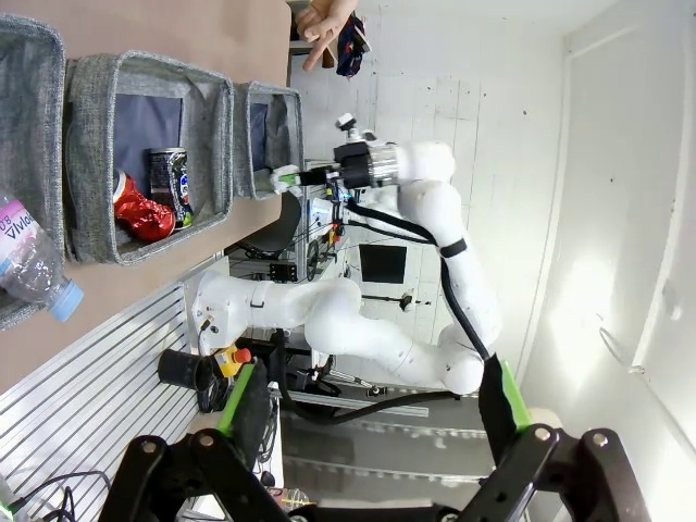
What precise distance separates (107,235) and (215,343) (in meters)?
0.68

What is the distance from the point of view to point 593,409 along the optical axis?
245.9 centimetres

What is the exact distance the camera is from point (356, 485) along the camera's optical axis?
3125mm

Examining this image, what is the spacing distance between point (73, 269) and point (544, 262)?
3980 mm

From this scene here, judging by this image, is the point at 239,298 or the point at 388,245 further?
the point at 388,245

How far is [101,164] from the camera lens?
309 mm

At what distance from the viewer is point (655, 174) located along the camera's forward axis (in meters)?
1.87

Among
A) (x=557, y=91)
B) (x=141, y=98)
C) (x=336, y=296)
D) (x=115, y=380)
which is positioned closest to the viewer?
(x=141, y=98)

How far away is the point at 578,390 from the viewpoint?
273.9 centimetres

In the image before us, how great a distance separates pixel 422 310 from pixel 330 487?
75.72 inches

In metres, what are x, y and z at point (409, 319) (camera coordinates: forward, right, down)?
(3.936, 0.584, 0.527)

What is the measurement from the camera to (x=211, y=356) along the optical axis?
98.3cm

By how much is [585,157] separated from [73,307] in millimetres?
3533

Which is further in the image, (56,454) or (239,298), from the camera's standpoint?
(239,298)

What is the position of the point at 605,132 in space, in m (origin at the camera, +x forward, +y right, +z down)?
(2.478, 1.956, -1.041)

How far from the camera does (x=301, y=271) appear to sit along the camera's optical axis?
206.4cm

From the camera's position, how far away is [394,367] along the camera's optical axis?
0.85 meters
